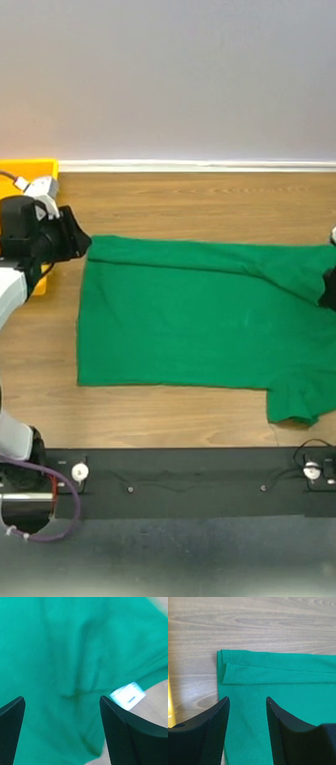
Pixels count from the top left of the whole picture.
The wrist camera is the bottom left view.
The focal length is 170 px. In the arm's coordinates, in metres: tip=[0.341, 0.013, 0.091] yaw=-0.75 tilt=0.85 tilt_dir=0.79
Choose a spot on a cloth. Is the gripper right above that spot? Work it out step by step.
Cloth: pixel (58, 660)
Going straight down, the gripper lands at: (62, 691)
Error right in the image ≈ -0.004 m
Error up in the image ≈ 0.041 m
Image right, in the arm's axes = (cos(yaw), sin(yaw)) = (cos(-0.75), sin(-0.75)) = (0.732, -0.682)
Image up, in the arm's axes = (-sin(yaw), cos(yaw)) = (0.682, 0.732)
Move = error right * image right + error up * image up = -0.004 * (0.732, -0.682) + 0.041 * (0.682, 0.732) = (0.025, 0.033) m
New position = tip + move = (0.341, 0.013) + (0.025, 0.033) = (0.366, 0.046) m
Distance to move = sqrt(0.025^2 + 0.033^2) = 0.041 m
Lined up (within 0.02 m)? 0.041 >= 0.02, so no
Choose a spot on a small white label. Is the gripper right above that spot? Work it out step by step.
Small white label: pixel (127, 695)
Going straight down, the gripper lands at: (62, 691)
Error right in the image ≈ 0.086 m
Error up in the image ≈ -0.006 m
Image right, in the arm's axes = (cos(yaw), sin(yaw)) = (cos(-0.75), sin(-0.75)) = (0.732, -0.682)
Image up, in the arm's axes = (-sin(yaw), cos(yaw)) = (0.682, 0.732)
Move = error right * image right + error up * image up = 0.086 * (0.732, -0.682) + (-0.006) * (0.682, 0.732) = (0.059, -0.063) m
New position = tip + move = (0.341, 0.013) + (0.059, -0.063) = (0.400, -0.050) m
Distance to move = sqrt(0.059^2 + (-0.063)^2) = 0.086 m
Lined up (within 0.02 m)? 0.086 >= 0.02, so no
